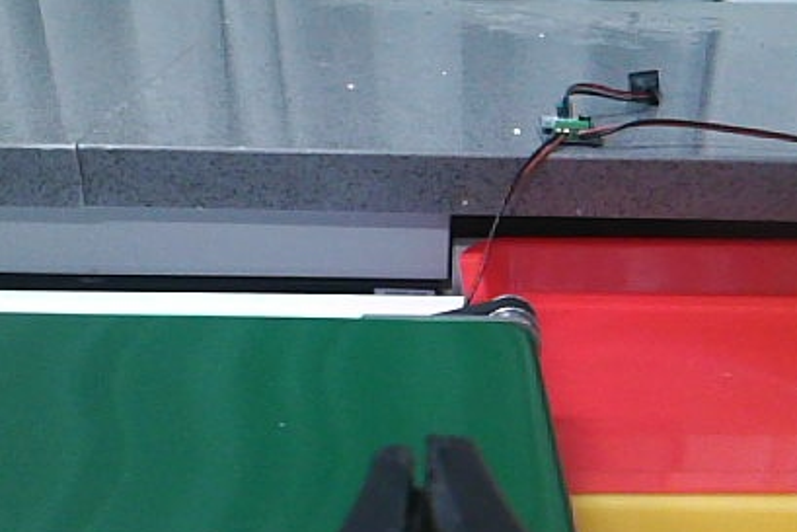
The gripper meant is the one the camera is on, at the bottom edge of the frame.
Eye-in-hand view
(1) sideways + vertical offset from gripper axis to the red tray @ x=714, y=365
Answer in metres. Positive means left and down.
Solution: (-0.16, 0.17)
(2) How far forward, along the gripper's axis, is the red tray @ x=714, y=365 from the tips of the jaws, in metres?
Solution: 0.38
